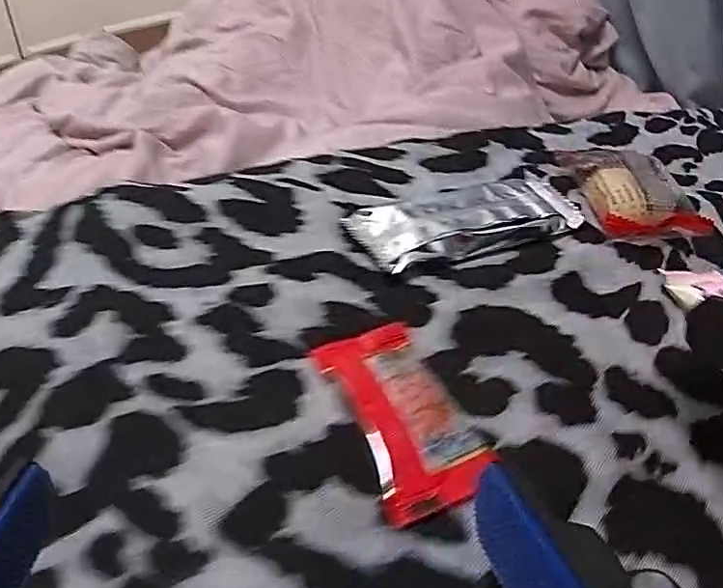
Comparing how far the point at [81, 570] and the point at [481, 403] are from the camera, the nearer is the point at [81, 570].
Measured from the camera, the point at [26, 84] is 79.2 centimeters away.
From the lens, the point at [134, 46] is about 104.2 centimeters away.
